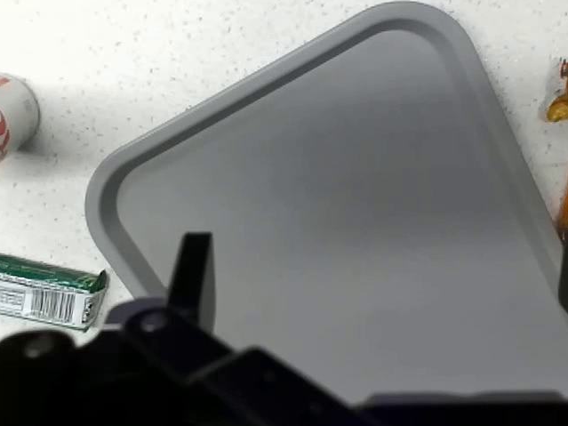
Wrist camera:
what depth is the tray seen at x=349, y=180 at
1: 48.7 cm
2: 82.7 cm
1: 48.7 cm
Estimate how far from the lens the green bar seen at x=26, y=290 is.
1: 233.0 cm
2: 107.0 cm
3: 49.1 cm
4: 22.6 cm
3: 49.1 cm
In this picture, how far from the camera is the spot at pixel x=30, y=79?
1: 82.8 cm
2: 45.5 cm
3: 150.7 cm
2: 45.5 cm
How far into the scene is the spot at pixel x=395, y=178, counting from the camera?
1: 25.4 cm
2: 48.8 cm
2: 48.8 cm
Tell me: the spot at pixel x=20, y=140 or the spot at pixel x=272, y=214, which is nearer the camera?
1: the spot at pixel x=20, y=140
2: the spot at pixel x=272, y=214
1: the spot at pixel x=20, y=140
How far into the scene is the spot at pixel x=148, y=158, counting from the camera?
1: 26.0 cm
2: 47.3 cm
2: 47.3 cm
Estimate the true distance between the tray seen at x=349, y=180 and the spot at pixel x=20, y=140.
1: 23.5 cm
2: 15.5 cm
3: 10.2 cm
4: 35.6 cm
1: 23.5 cm
